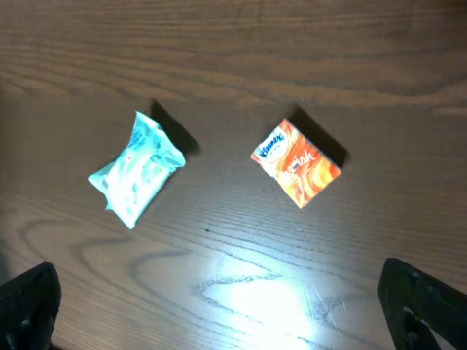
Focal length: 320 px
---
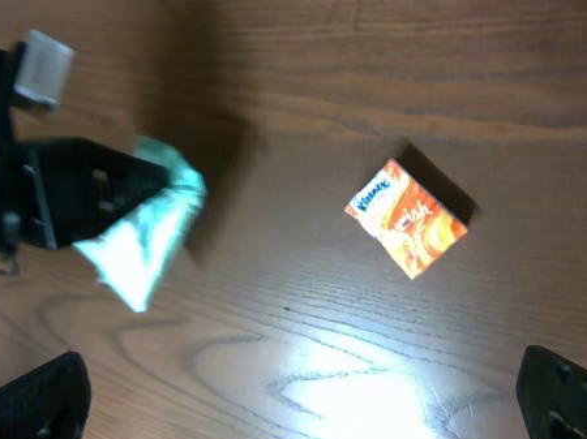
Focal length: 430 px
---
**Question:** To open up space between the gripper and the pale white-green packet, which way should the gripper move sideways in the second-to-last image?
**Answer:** right

